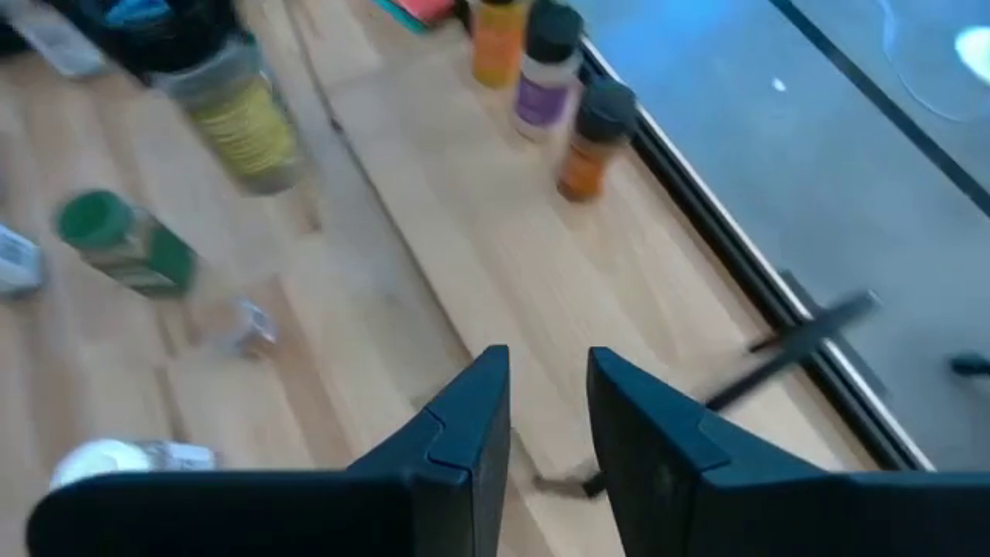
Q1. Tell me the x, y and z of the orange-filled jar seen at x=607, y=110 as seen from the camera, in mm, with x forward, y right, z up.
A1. (353, 73, 120)

